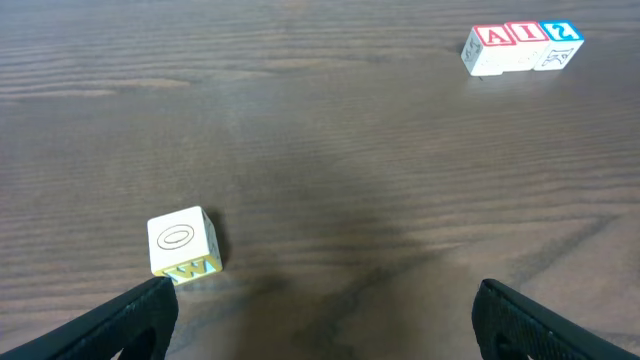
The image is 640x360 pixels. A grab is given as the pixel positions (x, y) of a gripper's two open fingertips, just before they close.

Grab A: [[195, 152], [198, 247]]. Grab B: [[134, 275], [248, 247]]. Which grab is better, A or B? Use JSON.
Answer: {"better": "B", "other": "finger_hits_object"}

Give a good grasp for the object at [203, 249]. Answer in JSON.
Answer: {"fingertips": [[145, 266], [235, 238]]}

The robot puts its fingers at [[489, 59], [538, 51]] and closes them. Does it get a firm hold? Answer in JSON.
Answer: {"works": false, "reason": "too_narrow"}

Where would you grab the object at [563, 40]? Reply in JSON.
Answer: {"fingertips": [[455, 44], [500, 78]]}

